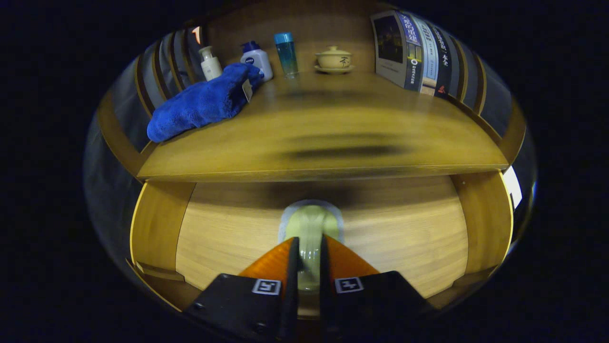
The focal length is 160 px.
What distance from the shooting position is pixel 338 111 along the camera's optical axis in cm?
14.4

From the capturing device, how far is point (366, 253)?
14.8cm

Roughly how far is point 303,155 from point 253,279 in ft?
0.315

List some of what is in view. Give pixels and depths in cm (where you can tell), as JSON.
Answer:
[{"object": "white pump bottle", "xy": [210, 63]}, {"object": "clear blue-capped bottle", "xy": [287, 53]}, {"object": "countertop", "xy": [333, 138], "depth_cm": 11.5}, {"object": "blue towel", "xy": [204, 102], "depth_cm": 12.7}, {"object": "wooden drawer", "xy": [404, 237], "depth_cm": 15.1}, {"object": "saucer", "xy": [332, 70], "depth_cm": 24.8}]

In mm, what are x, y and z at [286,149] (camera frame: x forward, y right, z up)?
(114, -16, 24)

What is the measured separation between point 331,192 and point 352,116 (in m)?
0.106

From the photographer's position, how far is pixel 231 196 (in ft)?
0.657

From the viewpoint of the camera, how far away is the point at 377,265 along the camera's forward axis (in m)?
0.138

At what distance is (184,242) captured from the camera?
16.2 cm

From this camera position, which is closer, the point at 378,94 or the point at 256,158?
the point at 256,158

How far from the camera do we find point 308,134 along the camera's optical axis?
4.84 inches

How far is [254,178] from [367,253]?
0.149m

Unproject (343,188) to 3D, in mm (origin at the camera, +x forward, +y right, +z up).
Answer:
(193, 45, -15)

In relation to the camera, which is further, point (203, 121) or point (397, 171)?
point (203, 121)

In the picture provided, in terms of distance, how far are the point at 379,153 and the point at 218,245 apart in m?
0.218

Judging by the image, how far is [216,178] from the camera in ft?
0.367

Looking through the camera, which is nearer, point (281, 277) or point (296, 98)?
point (281, 277)

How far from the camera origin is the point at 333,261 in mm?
93
